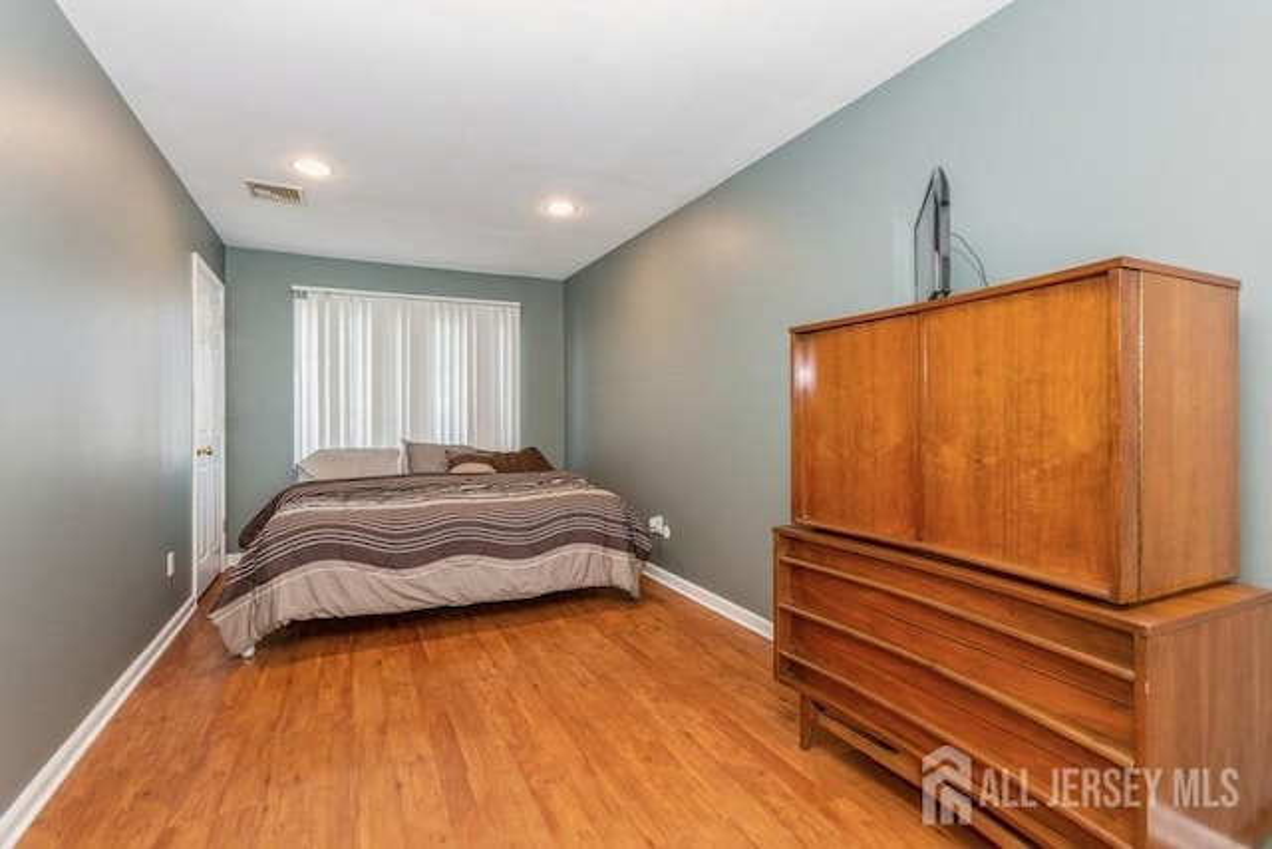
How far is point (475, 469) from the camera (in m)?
4.848
